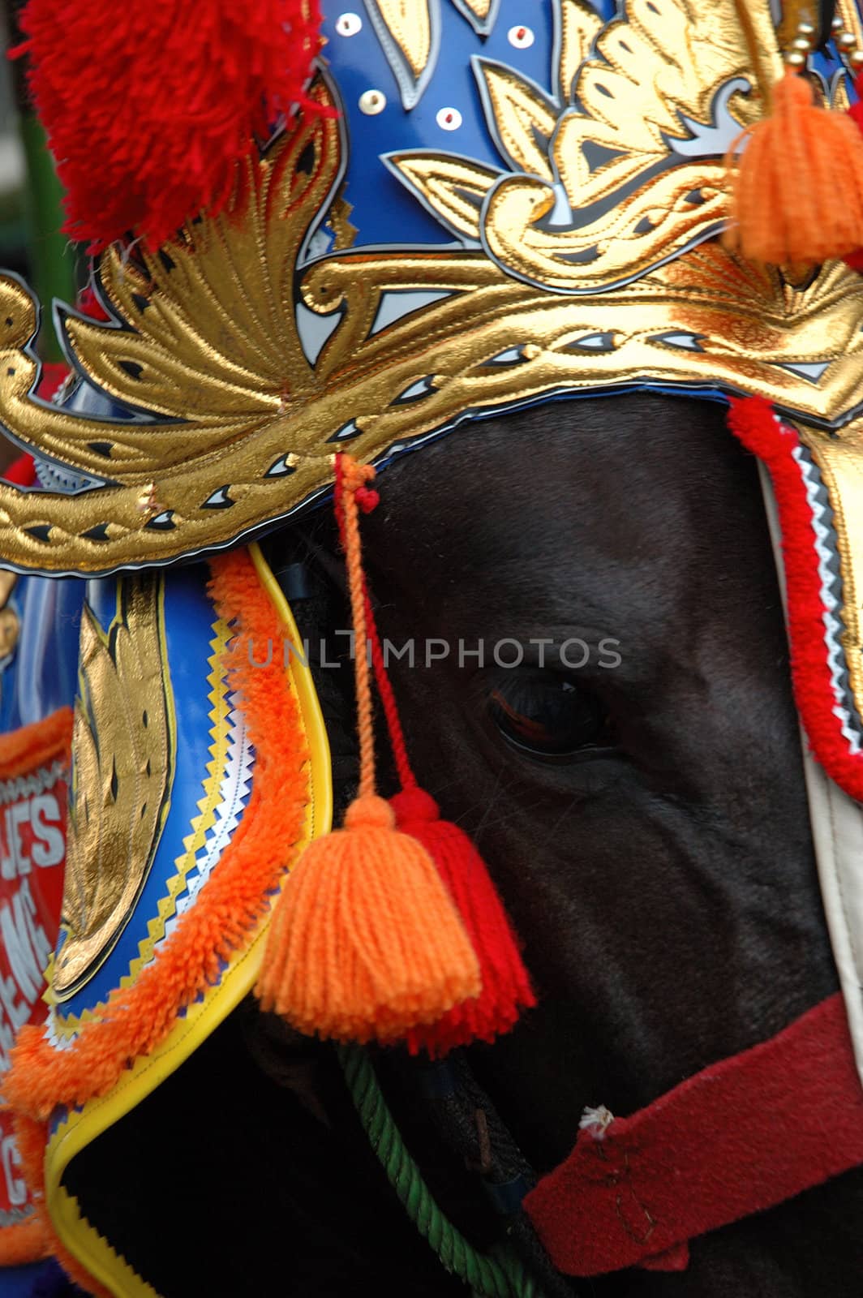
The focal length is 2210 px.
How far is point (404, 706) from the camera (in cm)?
84.5
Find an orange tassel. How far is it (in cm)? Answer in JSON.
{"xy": [367, 897], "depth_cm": 74.3}
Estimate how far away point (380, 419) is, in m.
0.809
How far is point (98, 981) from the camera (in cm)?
82.9
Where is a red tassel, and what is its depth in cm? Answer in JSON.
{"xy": [479, 932], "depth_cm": 78.2}
